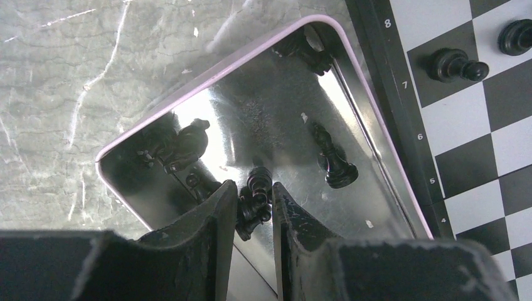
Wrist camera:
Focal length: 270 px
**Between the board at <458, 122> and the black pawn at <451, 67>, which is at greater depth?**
The board.

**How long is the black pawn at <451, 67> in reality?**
About 24 millimetres.

